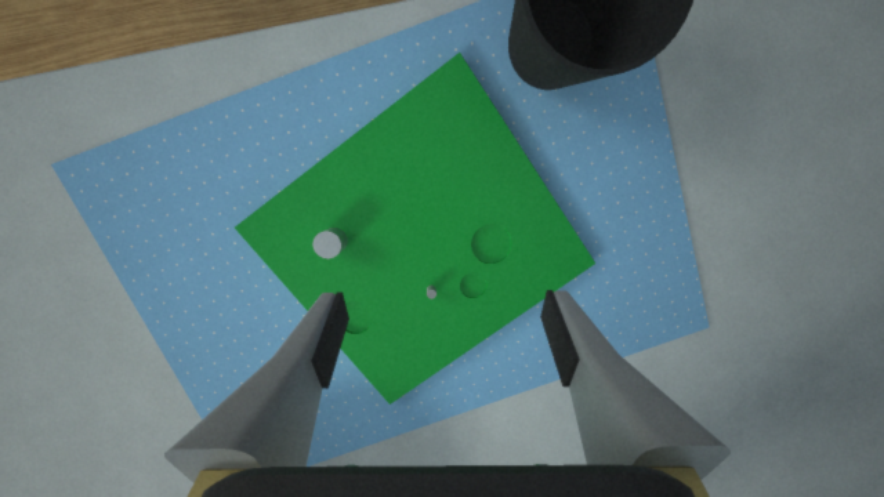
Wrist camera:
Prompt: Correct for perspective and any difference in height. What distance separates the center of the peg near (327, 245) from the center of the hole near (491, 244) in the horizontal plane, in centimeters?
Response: Roughly 12 cm.

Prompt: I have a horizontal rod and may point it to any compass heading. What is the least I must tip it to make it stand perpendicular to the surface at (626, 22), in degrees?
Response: Roughly 10°.

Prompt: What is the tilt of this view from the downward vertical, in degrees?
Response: Roughly 12°.

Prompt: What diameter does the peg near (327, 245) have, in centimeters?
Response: Roughly 2 cm.

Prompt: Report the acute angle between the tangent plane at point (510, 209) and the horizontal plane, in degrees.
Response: Roughly 0°.

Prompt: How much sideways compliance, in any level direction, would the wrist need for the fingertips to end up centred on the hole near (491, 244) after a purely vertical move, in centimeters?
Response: Roughly 4 cm.

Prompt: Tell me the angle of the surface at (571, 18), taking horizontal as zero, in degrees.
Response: Roughly 0°.

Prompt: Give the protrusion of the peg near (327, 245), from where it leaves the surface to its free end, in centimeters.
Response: Roughly 2 cm.

